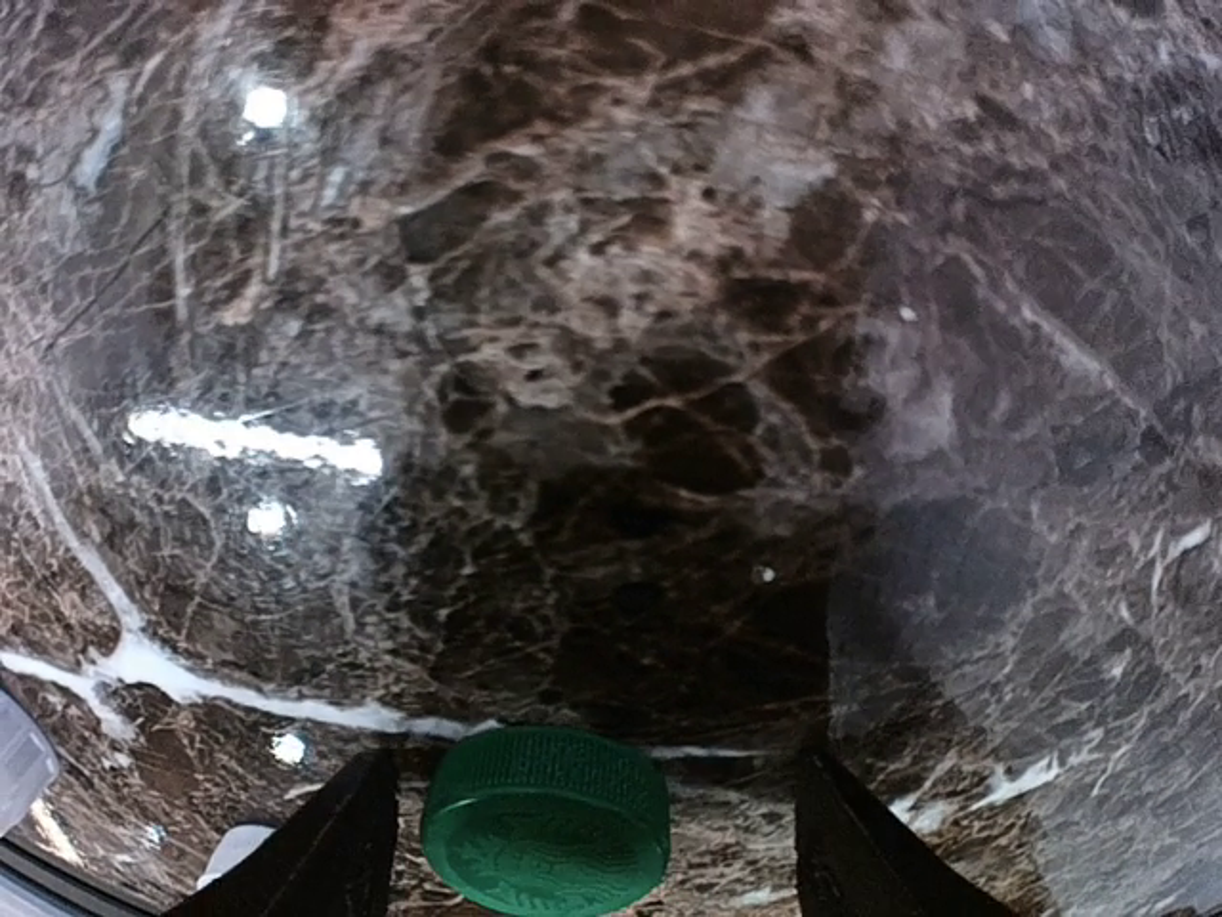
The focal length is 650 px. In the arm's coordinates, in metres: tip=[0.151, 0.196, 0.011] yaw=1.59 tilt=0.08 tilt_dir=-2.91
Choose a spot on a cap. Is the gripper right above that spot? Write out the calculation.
Cap: at (545, 822)
Going straight down, the gripper lands at: (595, 791)
Offset right in the picture ≈ -0.008 m
Offset up in the picture ≈ 0.003 m
Picture right, in the arm's axes = (cos(yaw), sin(yaw)) = (cos(1.59), sin(1.59)) = (-0.019, 1.000)
Picture up, in the arm's axes = (-sin(yaw), cos(yaw)) = (-1.000, -0.019)
Move = offset right × picture right + offset up × picture up = -0.008 × (-0.019, 1.000) + 0.003 × (-1.000, -0.019) = (-0.003, -0.008) m
Goal = tip + move = (0.151, 0.196) + (-0.003, -0.008) = (0.148, 0.188) m
Length of the move = √((-0.003)² + (-0.008)²) = 0.009 m
Lined up (within 0.02 m)? 0.009 < 0.02, so yes
